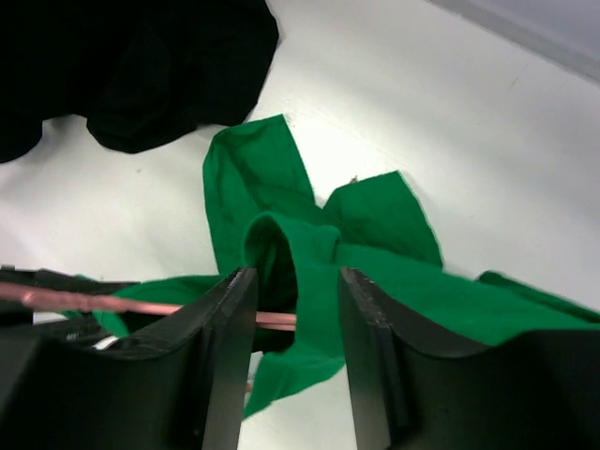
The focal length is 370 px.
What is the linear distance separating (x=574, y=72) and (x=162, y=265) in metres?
0.564

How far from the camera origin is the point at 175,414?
5.9 cm

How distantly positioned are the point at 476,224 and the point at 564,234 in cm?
9.4

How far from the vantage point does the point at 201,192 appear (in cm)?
49.3

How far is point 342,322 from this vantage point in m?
0.128

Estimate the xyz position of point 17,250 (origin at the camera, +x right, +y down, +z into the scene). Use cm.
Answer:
(-40.2, 3.9, 52.6)

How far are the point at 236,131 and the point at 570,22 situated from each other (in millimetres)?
418

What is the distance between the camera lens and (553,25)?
44.5 cm

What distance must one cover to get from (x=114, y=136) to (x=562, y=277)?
1.908 feet

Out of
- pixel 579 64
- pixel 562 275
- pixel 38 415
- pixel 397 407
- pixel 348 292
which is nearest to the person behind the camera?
pixel 38 415

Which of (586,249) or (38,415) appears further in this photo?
(586,249)

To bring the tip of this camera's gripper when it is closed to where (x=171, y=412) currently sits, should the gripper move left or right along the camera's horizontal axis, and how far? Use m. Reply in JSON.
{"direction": "left", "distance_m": 0.020}

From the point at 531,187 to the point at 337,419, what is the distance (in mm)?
347

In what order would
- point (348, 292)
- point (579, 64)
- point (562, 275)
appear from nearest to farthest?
point (348, 292), point (562, 275), point (579, 64)

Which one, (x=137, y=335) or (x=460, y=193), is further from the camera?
(x=460, y=193)

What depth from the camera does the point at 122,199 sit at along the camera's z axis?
511mm

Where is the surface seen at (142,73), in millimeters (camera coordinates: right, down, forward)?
(-201, -195, 477)

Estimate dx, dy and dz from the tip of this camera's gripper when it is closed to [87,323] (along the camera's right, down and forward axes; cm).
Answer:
(-10.6, 3.0, 3.6)

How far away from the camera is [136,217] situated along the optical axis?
502 mm

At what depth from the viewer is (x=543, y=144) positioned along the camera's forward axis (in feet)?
1.410

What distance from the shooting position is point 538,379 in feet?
0.100

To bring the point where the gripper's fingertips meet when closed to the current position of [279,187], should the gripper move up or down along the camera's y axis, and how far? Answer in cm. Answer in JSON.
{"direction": "up", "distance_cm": 6.4}

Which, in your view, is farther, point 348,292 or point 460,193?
point 460,193

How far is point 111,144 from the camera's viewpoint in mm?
515

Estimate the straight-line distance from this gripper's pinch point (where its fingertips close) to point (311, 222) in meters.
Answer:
0.273

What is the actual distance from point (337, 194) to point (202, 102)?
22.2 cm

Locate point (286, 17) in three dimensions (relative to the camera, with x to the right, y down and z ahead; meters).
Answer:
(-0.015, -0.290, 0.516)
